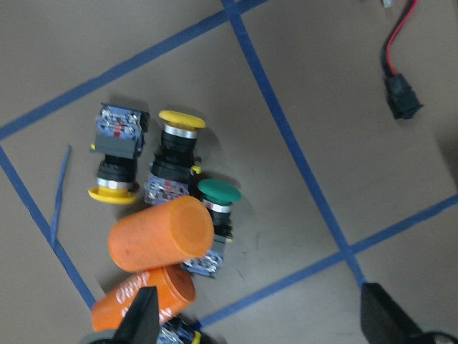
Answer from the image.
depth of the green button
A) 78.4 cm B) 16.1 cm C) 46.3 cm D) 27.3 cm
D
